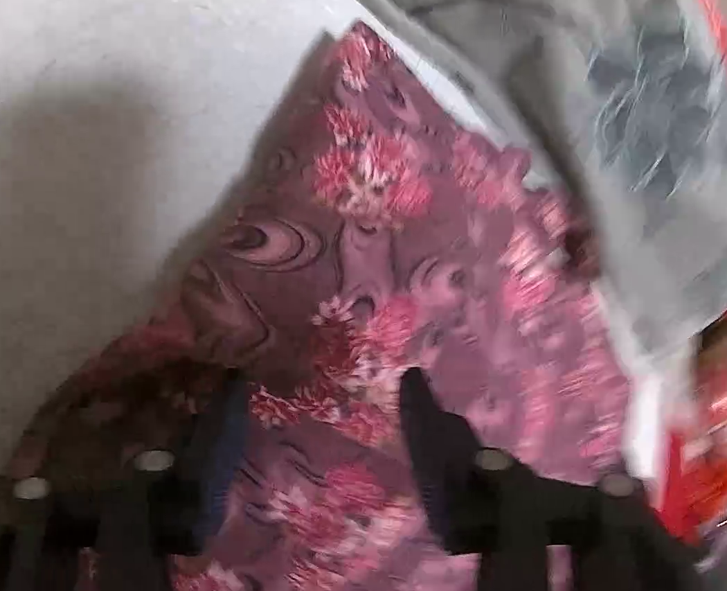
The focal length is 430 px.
(1) Compute the depth of the surface at (273,50) in camera coordinates. (Unit: millimeters)
Solution: 189
(2) Compute the depth of the surface at (387,163) in camera coordinates. (Unit: millimeters)
Solution: 175
(3) Compute the depth of the surface at (620,219) in camera coordinates. (Unit: millimeters)
Solution: 359
(4) Compute the depth of the surface at (327,186) in camera coordinates. (Unit: millimeters)
Solution: 153
